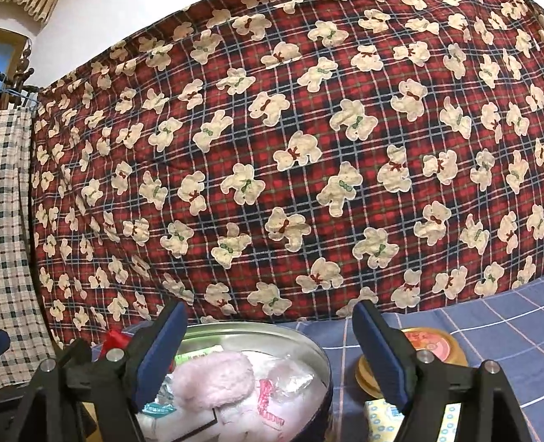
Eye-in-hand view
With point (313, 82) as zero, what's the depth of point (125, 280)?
0.154 m, approximately.

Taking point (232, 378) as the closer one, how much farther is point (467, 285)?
0.192 m, approximately.

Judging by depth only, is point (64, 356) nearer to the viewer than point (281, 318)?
Yes

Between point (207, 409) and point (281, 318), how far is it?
Best guess: 0.296 m.

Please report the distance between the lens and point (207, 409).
Approximately 0.159 m.

